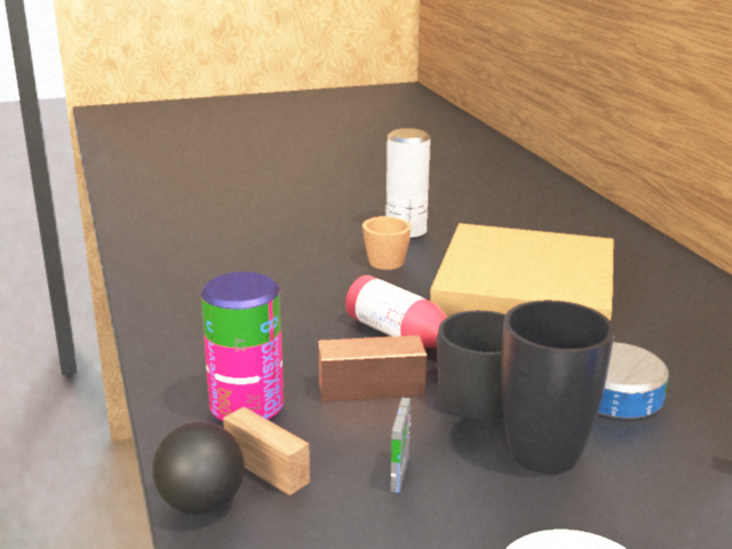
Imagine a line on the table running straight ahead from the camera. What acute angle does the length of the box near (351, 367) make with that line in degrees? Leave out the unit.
83
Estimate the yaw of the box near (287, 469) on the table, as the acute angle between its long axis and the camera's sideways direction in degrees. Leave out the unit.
42
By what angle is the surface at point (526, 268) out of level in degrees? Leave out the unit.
0
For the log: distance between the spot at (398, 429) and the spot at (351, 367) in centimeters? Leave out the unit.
14
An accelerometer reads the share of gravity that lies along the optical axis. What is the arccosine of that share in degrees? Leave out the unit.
65
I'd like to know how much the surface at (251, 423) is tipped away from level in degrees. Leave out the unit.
0
